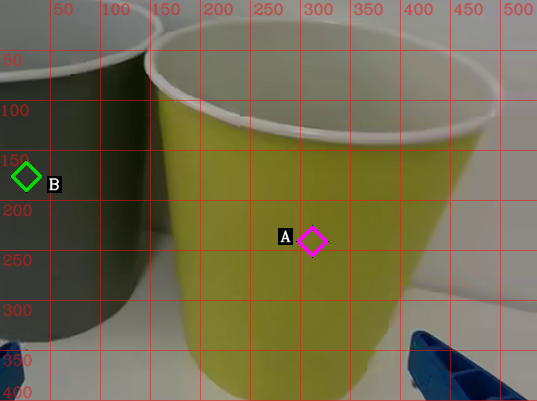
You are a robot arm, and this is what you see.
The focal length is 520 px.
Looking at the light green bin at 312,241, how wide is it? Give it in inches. 6.8 inches
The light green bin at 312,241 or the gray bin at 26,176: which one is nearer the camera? the light green bin
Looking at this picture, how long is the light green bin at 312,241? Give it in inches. 10.7 inches
